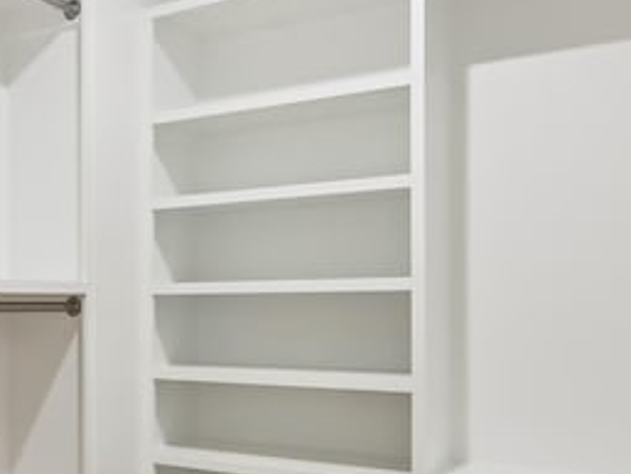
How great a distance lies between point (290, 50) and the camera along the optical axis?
288 cm

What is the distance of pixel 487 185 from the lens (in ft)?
8.56

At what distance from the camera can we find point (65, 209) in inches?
93.4

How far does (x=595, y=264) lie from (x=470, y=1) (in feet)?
2.91

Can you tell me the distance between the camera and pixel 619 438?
2.42 meters

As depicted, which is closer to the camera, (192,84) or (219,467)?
(219,467)

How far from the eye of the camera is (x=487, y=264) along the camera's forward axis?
2592 mm

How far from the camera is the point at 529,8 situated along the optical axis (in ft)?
8.58

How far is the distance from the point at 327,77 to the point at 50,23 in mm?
949

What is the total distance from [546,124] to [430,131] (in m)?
0.41

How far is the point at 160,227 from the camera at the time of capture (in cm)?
268

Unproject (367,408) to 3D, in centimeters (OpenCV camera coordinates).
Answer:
(16, 57, 267)

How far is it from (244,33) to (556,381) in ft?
5.17

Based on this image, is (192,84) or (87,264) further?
(192,84)

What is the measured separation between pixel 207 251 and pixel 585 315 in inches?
49.0

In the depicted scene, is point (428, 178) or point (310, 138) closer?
point (428, 178)

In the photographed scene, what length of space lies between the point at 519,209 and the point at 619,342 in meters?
0.47

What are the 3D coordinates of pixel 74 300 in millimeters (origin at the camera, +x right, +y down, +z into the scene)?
(-728, 190, 2293)

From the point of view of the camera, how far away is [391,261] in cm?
268

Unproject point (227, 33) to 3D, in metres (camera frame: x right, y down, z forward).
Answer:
(-0.34, -0.74, 2.96)

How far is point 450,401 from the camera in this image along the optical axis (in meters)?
2.50
